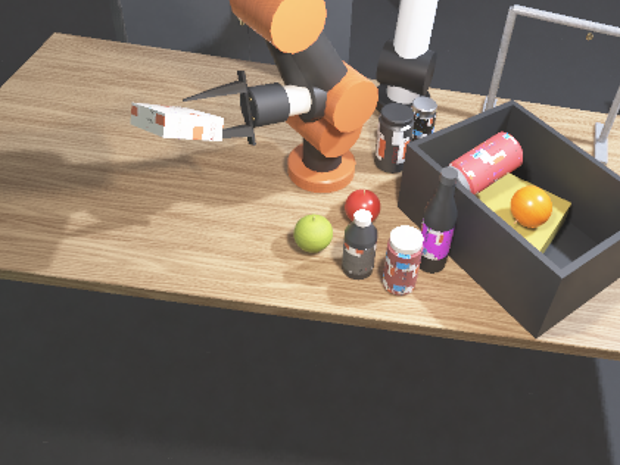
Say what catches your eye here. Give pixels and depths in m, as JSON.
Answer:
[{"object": "bottle", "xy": [360, 246], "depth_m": 1.150}, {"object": "jar", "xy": [423, 116], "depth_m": 1.428}, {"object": "box", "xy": [177, 122], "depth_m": 1.020}]

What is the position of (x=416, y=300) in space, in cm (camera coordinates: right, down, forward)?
(19.6, 12.6, 118.4)

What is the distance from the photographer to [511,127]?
4.462 ft

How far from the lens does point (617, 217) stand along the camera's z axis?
1203mm

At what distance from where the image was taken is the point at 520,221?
3.945 ft

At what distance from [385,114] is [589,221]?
1.579 feet

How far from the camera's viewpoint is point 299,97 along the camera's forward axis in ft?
3.849

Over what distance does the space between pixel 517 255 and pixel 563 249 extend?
0.253 metres

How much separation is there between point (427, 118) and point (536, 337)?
55.9 cm

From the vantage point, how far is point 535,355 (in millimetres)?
1961

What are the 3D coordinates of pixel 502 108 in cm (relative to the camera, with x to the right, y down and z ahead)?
(40.8, -26.3, 131.9)

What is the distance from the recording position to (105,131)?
59.16 inches

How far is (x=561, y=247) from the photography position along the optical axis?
127.0 cm

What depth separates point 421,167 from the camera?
1.214m
